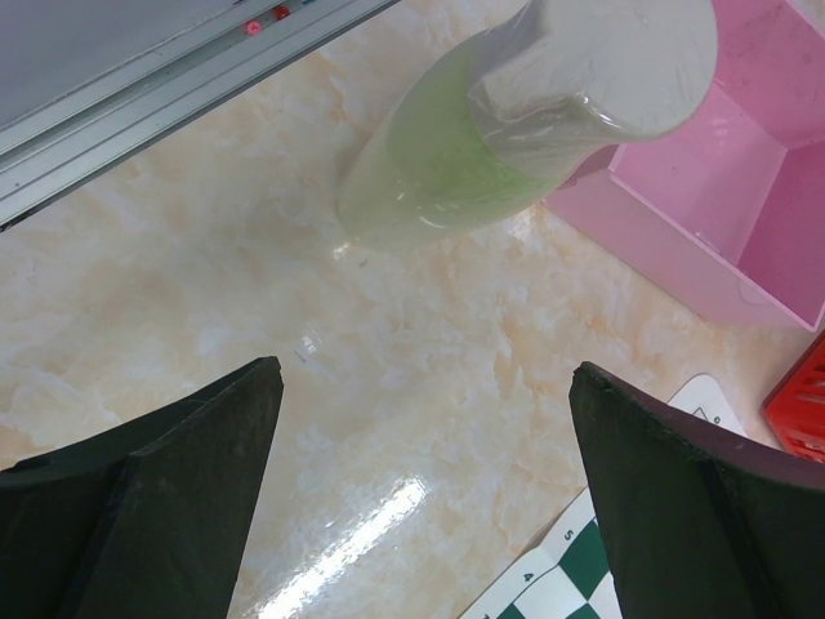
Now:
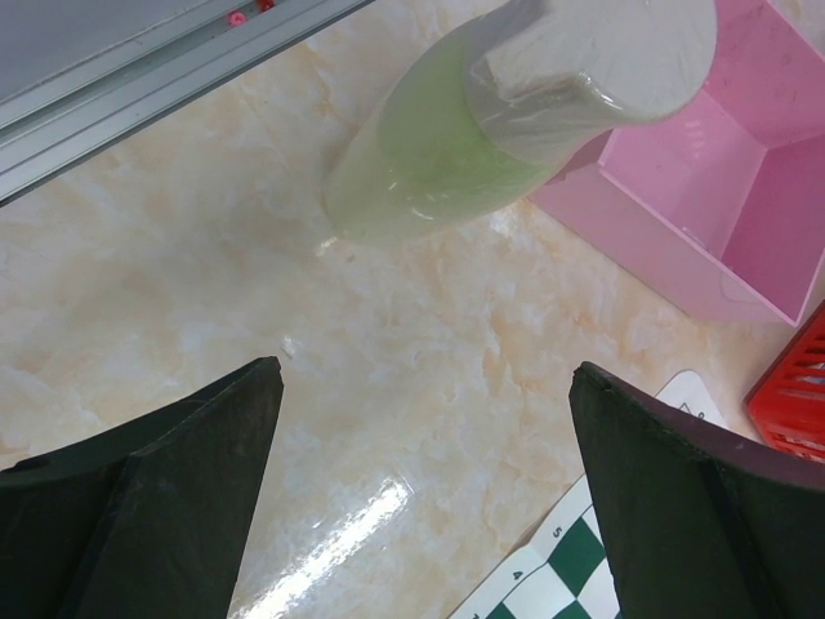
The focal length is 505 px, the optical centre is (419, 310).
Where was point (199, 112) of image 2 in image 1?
[215, 122]
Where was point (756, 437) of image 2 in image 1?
[771, 442]
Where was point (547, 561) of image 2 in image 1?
[558, 564]
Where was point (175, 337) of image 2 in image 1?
[193, 340]
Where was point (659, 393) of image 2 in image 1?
[673, 398]
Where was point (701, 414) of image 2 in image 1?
[717, 419]
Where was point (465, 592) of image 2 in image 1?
[476, 593]
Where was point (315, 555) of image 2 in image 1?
[327, 553]
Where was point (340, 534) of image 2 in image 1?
[353, 534]
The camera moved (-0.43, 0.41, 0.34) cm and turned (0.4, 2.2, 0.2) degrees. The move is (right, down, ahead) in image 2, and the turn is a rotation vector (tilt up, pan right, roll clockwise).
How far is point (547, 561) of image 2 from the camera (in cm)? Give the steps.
In image 1: (558, 564)
Lens distortion: small
Without the rotation = (558, 564) rotated by (-0.4, -2.2, -0.2) degrees = (539, 565)
Shift in x = 539 - 547 = -8 px, too small to triangulate
Depth by eye ≈ 31.5 cm
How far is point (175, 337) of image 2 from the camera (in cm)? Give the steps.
In image 1: (193, 340)
Lens distortion: small
Without the rotation = (193, 340) rotated by (-0.4, -2.2, -0.2) degrees = (169, 345)
Shift in y = 345 - 337 = 8 px, too small to triangulate
Depth by eye ≈ 24.3 cm
